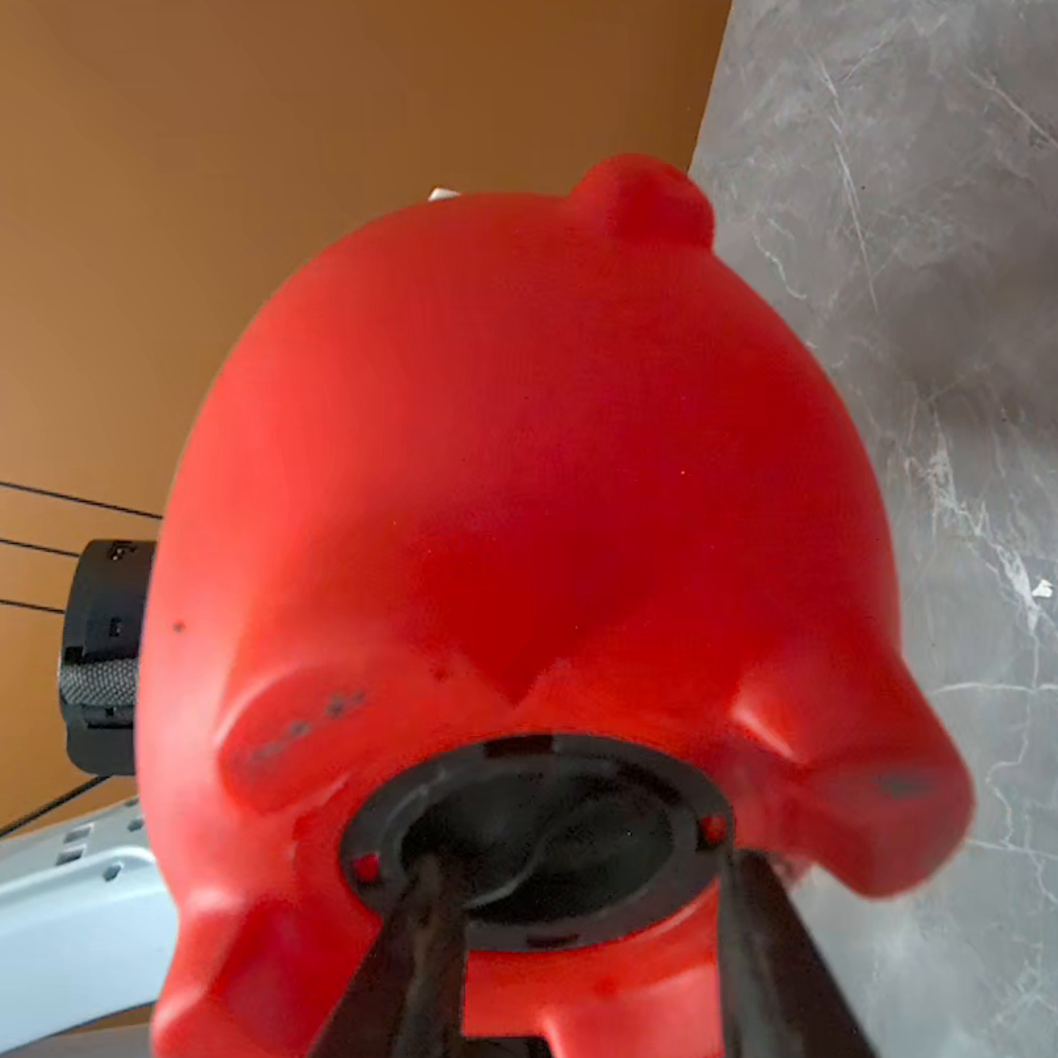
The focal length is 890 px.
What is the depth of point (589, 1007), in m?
0.114
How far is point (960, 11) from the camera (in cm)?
42.1
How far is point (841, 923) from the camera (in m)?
0.349
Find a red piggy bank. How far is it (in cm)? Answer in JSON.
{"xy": [526, 598], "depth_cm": 8.0}
